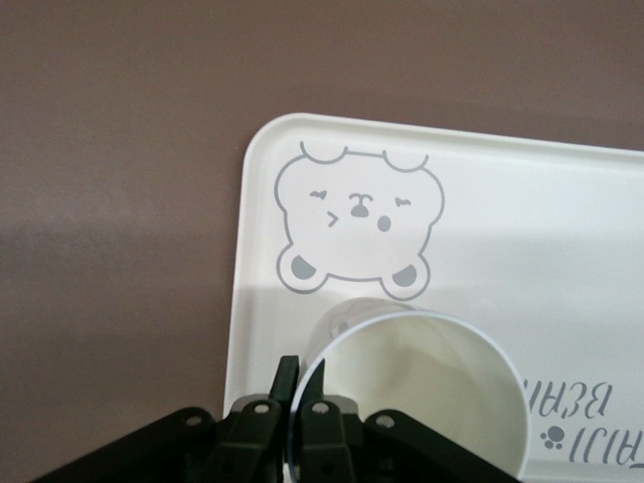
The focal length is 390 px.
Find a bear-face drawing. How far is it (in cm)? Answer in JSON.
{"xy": [360, 215], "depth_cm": 23.7}
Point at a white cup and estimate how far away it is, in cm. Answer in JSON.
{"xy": [415, 361], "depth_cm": 19.9}
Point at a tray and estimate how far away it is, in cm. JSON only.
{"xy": [510, 235], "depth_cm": 24.5}
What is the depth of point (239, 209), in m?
0.219
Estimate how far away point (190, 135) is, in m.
0.231
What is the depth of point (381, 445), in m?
0.105
